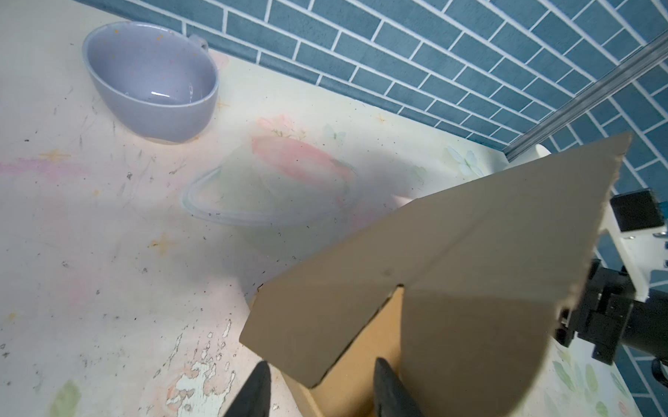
pixel <619, 64> z-depth: 62cm.
pixel <129, 268> camera range: 23cm.
lens-to-pixel <538, 118> distance: 74cm.
